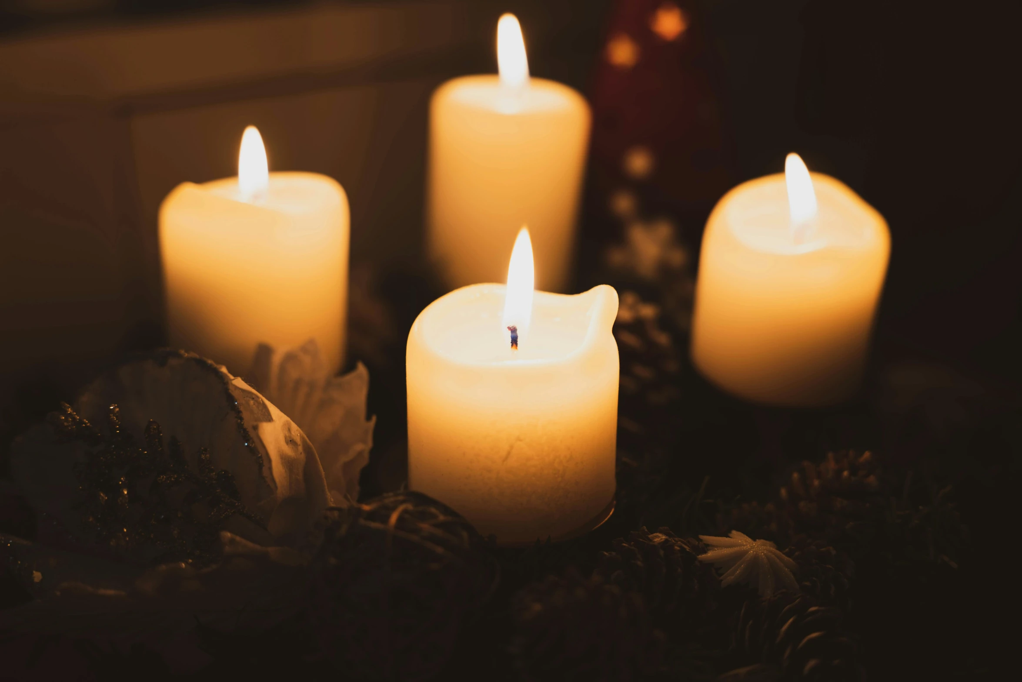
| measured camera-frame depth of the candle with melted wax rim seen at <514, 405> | 395 millimetres |
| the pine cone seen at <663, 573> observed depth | 382 millimetres |
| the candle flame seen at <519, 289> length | 35 millimetres |
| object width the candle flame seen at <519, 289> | 7 millimetres |
